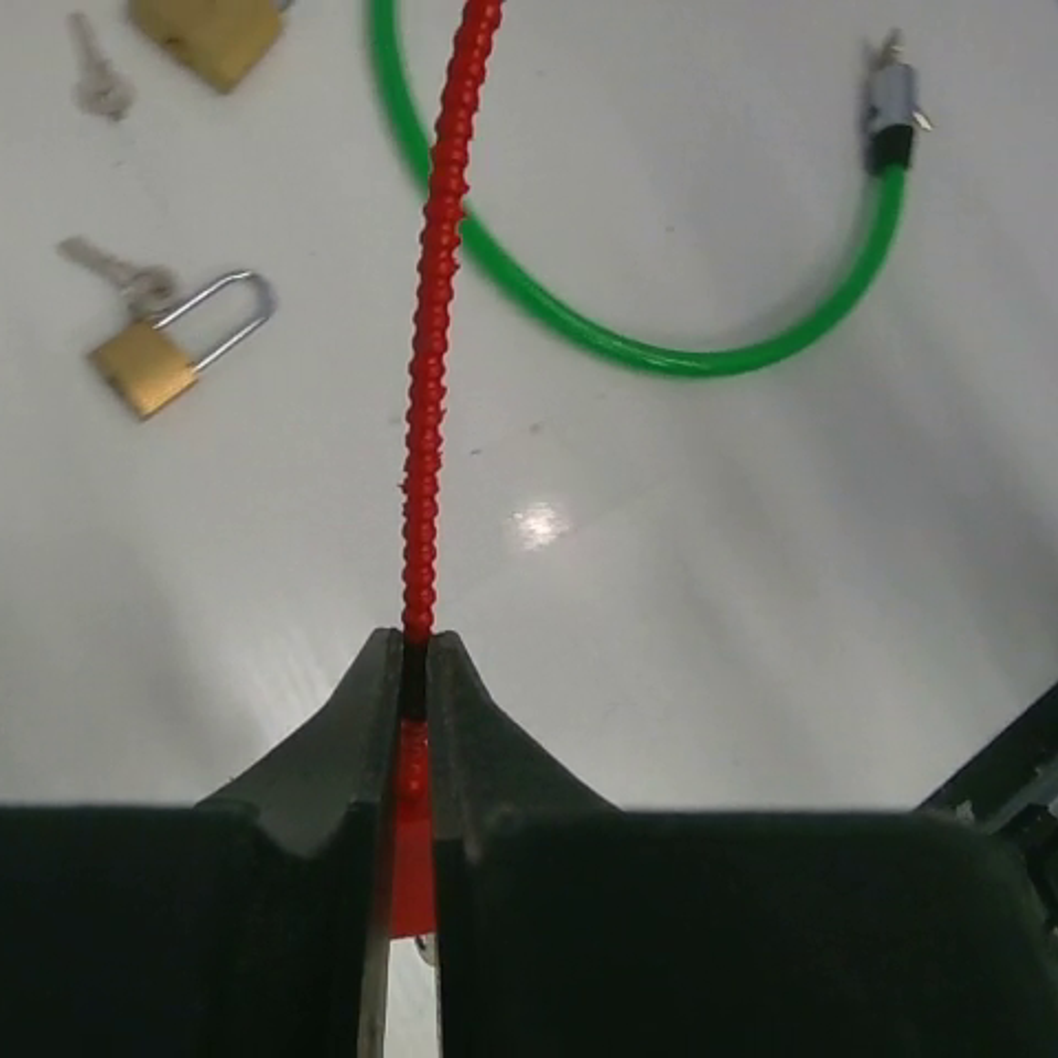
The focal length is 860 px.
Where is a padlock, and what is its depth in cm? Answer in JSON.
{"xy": [142, 362], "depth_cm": 30.6}
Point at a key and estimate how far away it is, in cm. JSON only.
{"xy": [102, 93], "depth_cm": 32.8}
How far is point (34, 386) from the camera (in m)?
0.30
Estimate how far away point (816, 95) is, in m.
0.45
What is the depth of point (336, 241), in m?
0.35
